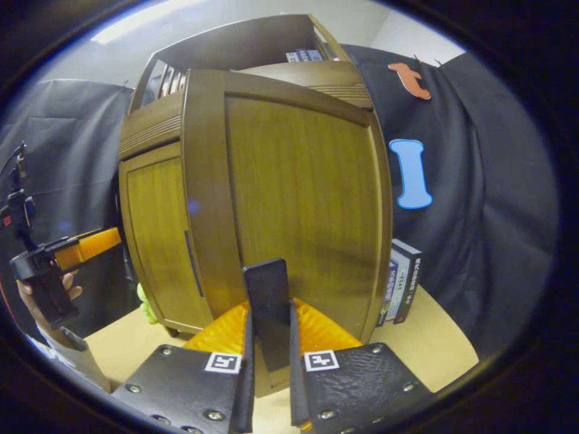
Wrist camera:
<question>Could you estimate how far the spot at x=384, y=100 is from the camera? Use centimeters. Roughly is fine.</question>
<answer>It's 62 centimeters away.</answer>
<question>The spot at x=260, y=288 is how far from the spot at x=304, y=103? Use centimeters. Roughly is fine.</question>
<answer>About 20 centimeters.</answer>
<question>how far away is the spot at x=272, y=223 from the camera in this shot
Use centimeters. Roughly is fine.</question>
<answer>16 centimeters from the camera.</answer>
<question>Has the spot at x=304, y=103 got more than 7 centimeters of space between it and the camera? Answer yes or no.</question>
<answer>yes</answer>
